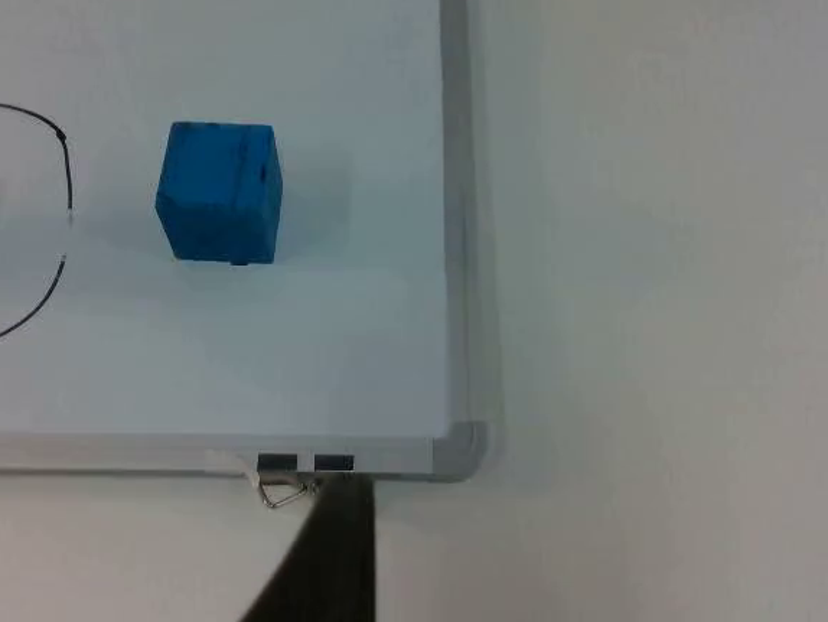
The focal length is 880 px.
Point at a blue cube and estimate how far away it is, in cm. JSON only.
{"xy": [219, 189], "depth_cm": 39.8}
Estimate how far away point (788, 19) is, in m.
0.516
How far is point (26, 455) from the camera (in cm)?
39.2
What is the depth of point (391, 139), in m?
0.473
